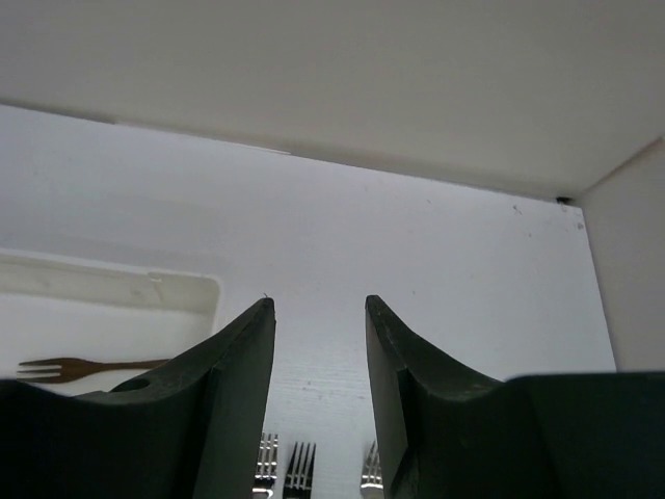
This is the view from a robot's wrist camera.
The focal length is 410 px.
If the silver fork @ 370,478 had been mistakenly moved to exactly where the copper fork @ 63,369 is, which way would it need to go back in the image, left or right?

right

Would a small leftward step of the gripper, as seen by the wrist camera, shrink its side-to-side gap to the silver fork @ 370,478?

no

